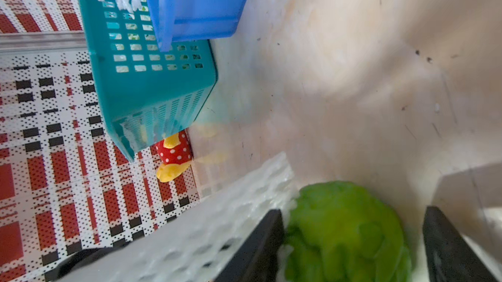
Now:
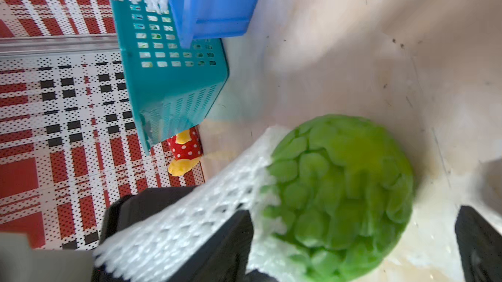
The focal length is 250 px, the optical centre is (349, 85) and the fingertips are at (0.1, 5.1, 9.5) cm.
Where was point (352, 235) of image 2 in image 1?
out of view
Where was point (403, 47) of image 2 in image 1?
[431, 62]
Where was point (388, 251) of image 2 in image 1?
out of view
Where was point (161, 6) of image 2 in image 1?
[133, 3]
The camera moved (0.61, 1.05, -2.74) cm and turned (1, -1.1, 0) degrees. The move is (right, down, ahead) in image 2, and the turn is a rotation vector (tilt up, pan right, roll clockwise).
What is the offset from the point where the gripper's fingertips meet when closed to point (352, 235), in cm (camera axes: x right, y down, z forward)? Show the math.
Match in image 1: out of view, so can't triangulate
Depth by eye: about 9.9 cm
Right of the camera: about 0.1 cm
Down from the camera: about 5.5 cm
Offset = (right, down, depth) - fingertips = (0.1, 5.5, 9.9) - (0.1, 5.1, 9.5) = (0.0, 0.4, 0.4) cm
Is that point where the fingertips would close? yes
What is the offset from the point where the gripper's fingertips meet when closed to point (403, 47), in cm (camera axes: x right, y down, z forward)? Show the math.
Match in image 1: (431, 62)
Lens distortion: small
Corrected for the turn = (431, 62) rotated by (-1, 1.1, 0) degrees = (436, 66)
Disparity in x = 436 - 403 = 33 px
Pixels from centre = 436 - 349 = 87 px
Depth = (focal length * move right - pixels from centre * move ahead) / disparity = (250 * 0.61 - 87 * (-2.74)) / 33 = (152.5 - (-238.38)) / 33 = 390.88 / 33 = 11.8 cm
Right of the camera: about 2.6 cm
Down from the camera: about -1.6 cm
Offset = (right, down, depth) - fingertips = (2.6, -1.6, 11.8) - (0.1, 5.1, 9.5) = (2.5, -6.7, 2.3) cm
Is that point where the fingertips would close? no
